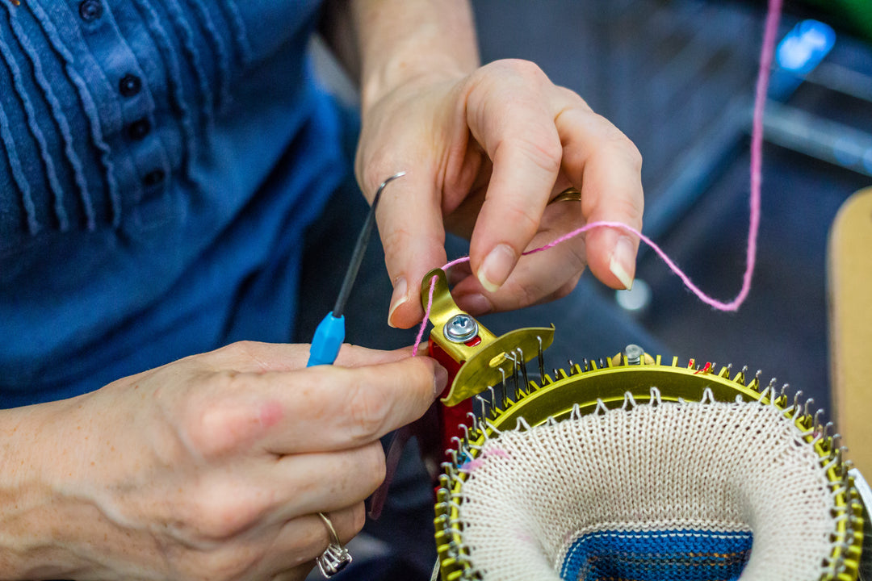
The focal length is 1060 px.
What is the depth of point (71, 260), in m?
0.39
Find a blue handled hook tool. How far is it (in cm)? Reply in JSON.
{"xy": [336, 316], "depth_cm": 31.7}
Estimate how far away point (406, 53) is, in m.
0.46
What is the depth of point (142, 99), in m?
0.37
